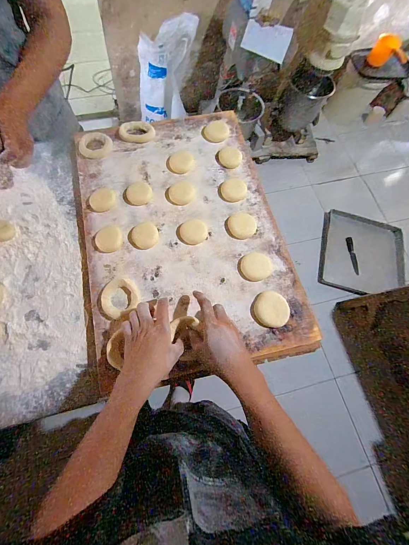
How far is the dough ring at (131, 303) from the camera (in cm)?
47.7
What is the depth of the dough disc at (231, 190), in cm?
57.3
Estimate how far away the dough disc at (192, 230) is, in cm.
52.9
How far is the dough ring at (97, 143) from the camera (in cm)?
60.4
